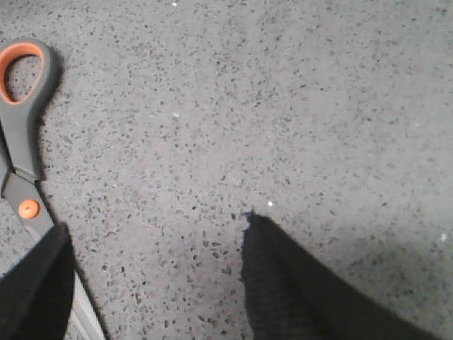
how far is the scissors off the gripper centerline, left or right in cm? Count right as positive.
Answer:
-8.5
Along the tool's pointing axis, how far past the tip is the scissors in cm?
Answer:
13.5
